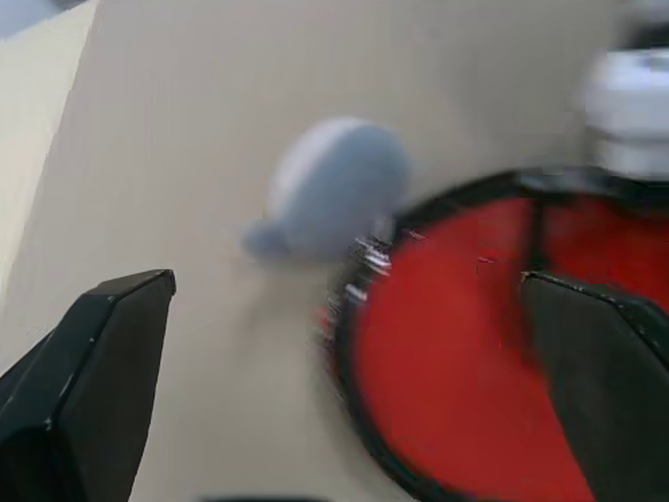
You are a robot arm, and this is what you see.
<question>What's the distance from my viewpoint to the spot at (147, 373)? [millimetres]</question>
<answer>Close to 85 millimetres.</answer>
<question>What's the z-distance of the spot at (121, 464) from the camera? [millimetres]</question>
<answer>Somewhere near 72 millimetres.</answer>
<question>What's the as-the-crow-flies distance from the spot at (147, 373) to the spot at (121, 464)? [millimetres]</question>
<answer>It's about 16 millimetres.</answer>
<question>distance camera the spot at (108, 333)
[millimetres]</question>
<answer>I'd estimate 70 millimetres.</answer>
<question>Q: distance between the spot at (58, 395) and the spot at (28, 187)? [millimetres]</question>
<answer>They're about 545 millimetres apart.</answer>
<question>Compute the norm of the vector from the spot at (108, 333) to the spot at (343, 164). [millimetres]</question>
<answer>I'd say 193 millimetres.</answer>
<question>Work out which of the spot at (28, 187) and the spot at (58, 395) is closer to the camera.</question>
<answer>That's the spot at (58, 395).</answer>
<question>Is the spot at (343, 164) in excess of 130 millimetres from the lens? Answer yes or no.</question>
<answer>Yes.</answer>
